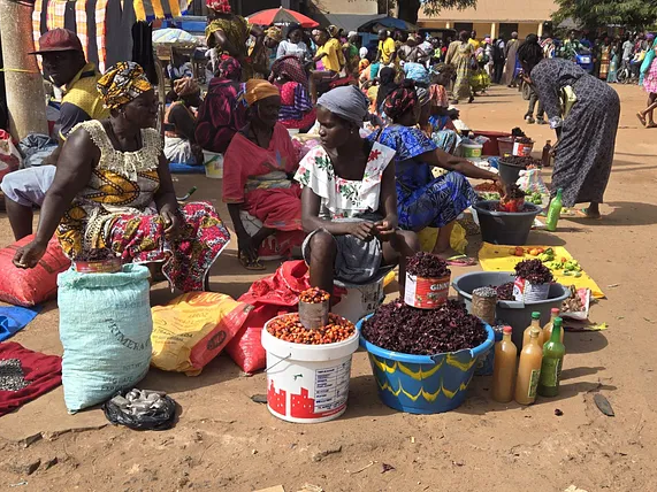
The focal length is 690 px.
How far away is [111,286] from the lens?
3033 millimetres

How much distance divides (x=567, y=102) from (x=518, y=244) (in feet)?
5.37

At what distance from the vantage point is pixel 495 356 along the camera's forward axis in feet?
10.5

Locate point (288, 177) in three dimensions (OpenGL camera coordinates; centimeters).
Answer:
(-31, 53, -532)

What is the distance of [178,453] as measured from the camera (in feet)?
9.32

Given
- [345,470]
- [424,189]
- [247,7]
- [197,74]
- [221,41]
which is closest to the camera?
[345,470]

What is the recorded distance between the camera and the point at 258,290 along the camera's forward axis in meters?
3.95

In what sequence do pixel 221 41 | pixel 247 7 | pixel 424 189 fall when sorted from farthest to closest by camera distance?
pixel 247 7, pixel 221 41, pixel 424 189

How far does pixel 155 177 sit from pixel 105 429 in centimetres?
167

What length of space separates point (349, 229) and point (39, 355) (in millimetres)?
1754

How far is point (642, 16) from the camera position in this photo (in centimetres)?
2887

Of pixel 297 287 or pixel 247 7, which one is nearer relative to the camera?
pixel 297 287

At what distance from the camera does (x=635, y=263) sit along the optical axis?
539cm

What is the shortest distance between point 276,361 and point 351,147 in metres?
1.48

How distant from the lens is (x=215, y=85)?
7842mm

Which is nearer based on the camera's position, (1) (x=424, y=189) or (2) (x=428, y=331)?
(2) (x=428, y=331)

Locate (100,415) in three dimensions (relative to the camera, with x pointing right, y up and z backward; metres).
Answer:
(-1.02, -0.76, -3.06)

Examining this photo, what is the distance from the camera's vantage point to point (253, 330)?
143 inches

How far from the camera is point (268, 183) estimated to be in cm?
518

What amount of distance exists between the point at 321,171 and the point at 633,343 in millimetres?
2013

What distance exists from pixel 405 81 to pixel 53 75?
284 cm

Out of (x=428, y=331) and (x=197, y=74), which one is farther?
(x=197, y=74)

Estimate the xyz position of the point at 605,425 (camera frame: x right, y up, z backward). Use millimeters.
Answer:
(1224, -795, -3072)
